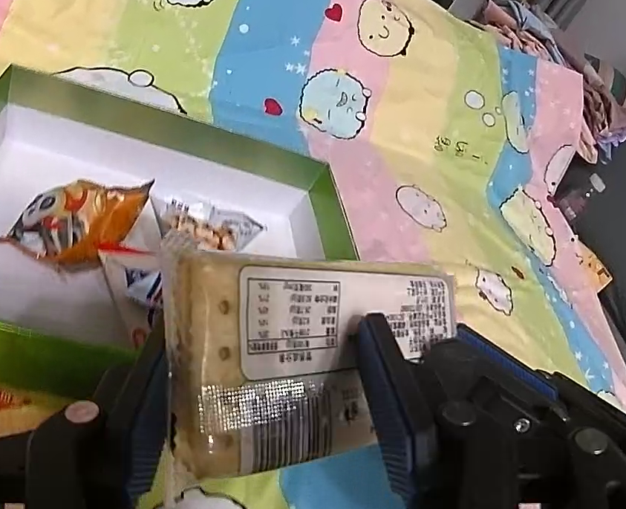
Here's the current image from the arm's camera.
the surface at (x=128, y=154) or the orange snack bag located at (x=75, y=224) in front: orange snack bag located at (x=75, y=224)
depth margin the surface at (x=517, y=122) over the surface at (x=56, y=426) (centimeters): 63
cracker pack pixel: (x=306, y=320)
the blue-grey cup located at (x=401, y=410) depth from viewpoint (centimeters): can't see any blue-grey cup
